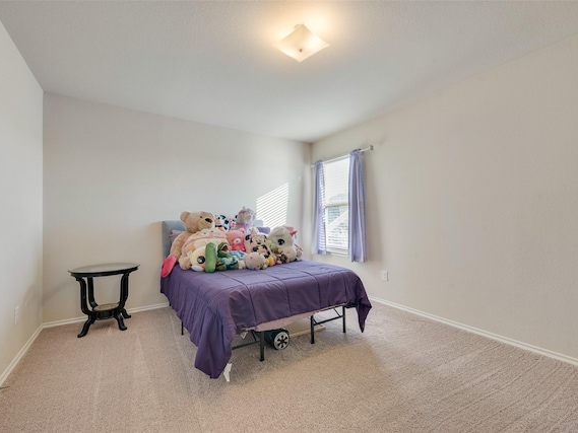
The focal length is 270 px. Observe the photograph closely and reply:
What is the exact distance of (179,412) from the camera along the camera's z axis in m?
1.52

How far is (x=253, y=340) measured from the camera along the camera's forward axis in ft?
7.94

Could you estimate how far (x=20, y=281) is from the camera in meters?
2.14

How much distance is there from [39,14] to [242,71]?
55.3 inches

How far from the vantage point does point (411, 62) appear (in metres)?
2.34

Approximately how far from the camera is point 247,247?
2937mm

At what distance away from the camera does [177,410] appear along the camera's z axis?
1531mm

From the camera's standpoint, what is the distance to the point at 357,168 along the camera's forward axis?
3680 millimetres

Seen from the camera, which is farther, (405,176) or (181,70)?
(405,176)

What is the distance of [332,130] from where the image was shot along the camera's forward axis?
13.4 ft

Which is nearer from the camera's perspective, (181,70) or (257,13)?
(257,13)

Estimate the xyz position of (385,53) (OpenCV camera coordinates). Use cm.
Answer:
(79, -134, 221)

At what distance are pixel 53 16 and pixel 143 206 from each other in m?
1.94

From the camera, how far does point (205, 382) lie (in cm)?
178

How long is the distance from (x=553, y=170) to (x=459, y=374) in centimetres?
173

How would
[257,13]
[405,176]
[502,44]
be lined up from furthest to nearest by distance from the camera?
[405,176] > [502,44] > [257,13]

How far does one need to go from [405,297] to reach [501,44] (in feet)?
8.46

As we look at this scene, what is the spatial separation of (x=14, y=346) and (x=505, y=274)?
13.2 ft

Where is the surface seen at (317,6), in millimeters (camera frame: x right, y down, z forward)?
(179, -1341, 1714)

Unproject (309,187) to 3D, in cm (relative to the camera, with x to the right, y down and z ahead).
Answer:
(35, -52, 476)

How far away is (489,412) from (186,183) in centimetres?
359

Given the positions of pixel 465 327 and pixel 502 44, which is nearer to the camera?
pixel 502 44

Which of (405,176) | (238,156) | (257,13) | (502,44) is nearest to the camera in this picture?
(257,13)
